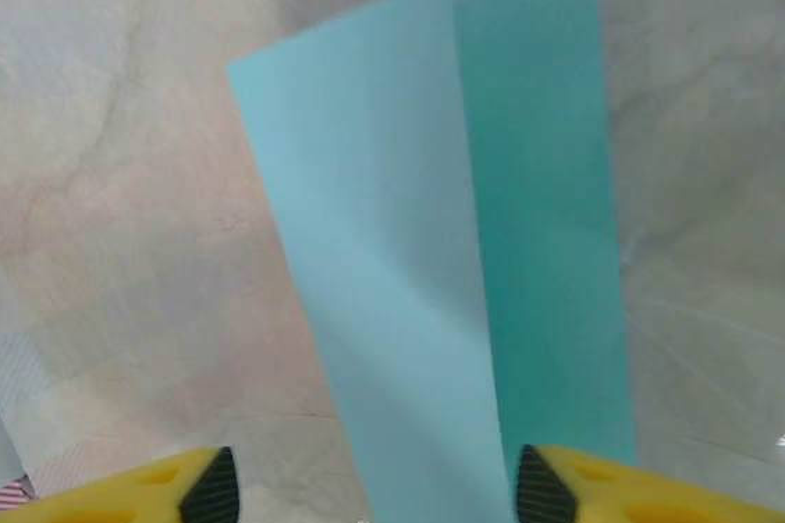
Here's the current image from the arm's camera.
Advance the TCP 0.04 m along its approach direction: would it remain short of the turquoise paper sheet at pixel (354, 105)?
yes
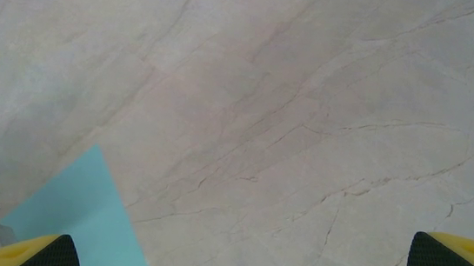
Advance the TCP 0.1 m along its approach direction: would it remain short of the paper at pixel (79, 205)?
yes
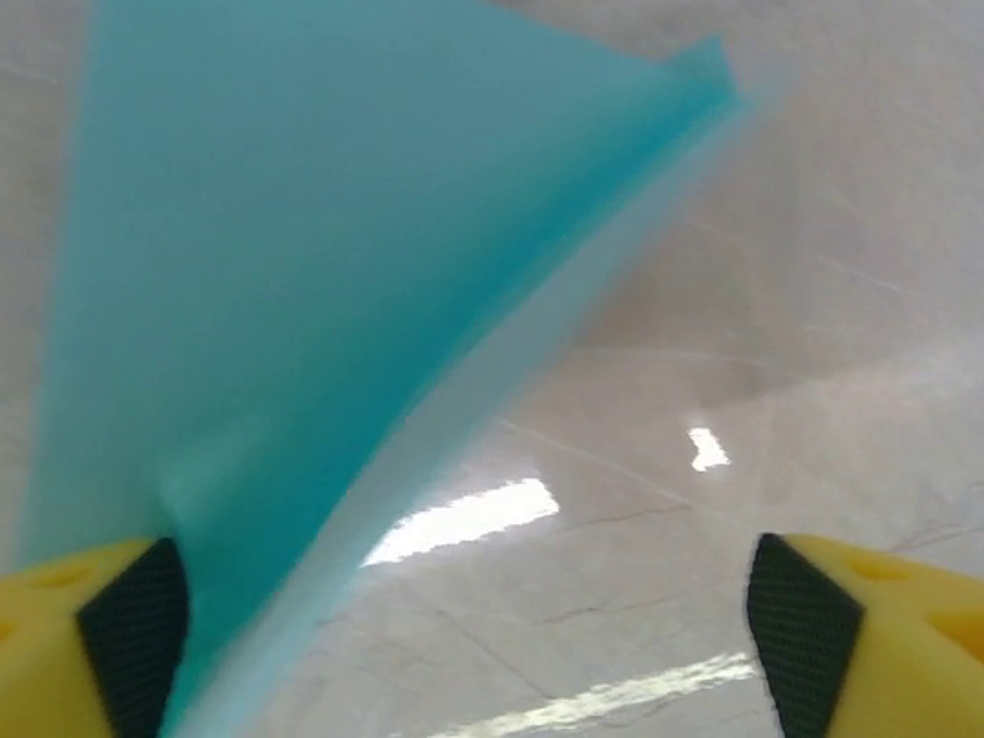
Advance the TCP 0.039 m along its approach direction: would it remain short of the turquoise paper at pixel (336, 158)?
no
